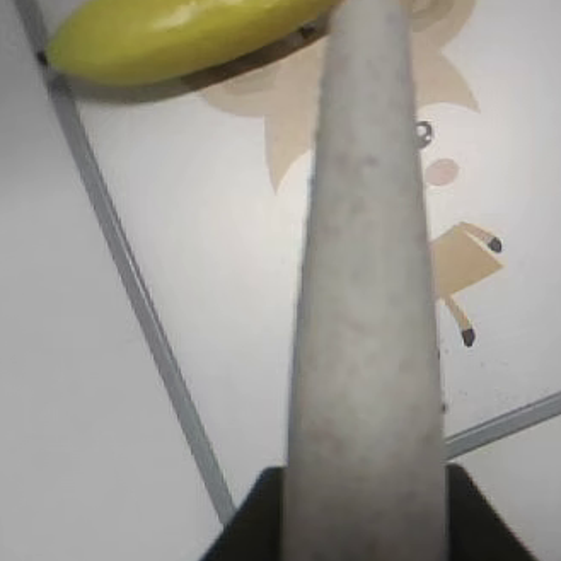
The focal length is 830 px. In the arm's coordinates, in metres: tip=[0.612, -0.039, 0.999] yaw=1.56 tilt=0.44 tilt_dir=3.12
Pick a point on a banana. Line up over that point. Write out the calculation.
Banana: at (154, 29)
Where the gripper would land: (367, 531)
Error right in the image ~ -0.075 m
Error up in the image ~ 0.149 m
Image right, in the arm's axes = (cos(yaw), sin(yaw)) = (cos(1.56), sin(1.56)) = (0.011, 1.000)
Image up, in the arm's axes = (-sin(yaw), cos(yaw)) = (-1.000, 0.011)
Move = error right * image right + error up * image up = -0.075 * (0.011, 1.000) + 0.149 * (-1.000, 0.011) = (-0.150, -0.073) m
Target = tip + move = (0.612, -0.039) + (-0.150, -0.073) = (0.462, -0.112) m
Distance to move = sqrt((-0.150)**2 + (-0.073)**2) = 0.167 m
Lined up already (within 0.02 m)? 0.167 >= 0.02, so no
